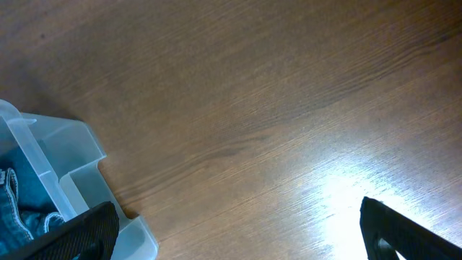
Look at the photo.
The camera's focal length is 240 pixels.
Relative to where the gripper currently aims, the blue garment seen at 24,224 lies 0.311 m left and 0.207 m down.
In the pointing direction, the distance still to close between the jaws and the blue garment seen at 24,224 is 0.187 m.
